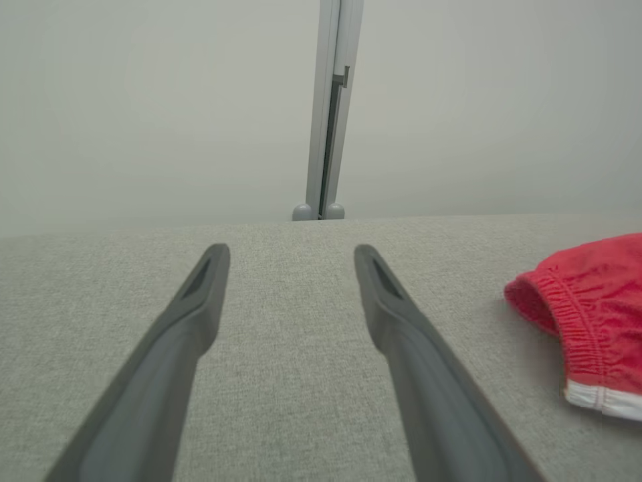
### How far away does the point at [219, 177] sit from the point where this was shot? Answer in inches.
23.7 inches

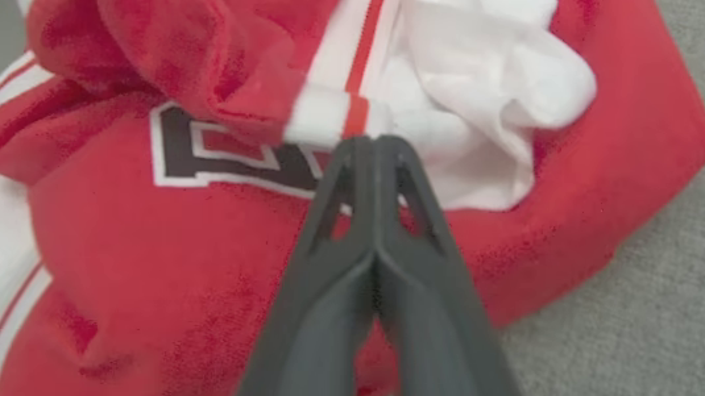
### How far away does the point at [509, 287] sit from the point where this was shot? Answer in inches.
5.3 inches

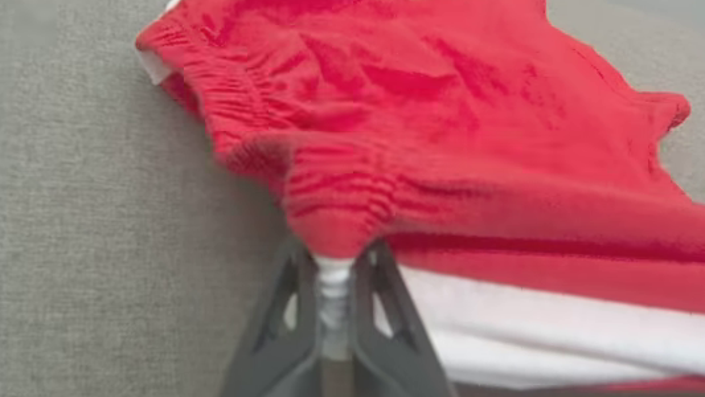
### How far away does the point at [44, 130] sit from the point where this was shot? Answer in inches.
8.7 inches

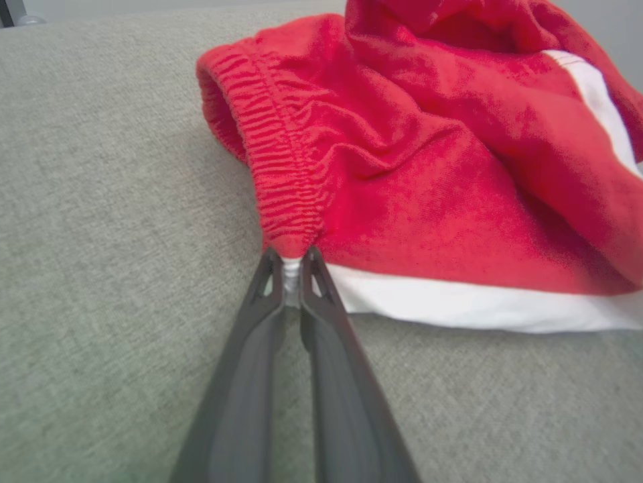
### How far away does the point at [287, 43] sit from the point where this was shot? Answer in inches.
4.2 inches

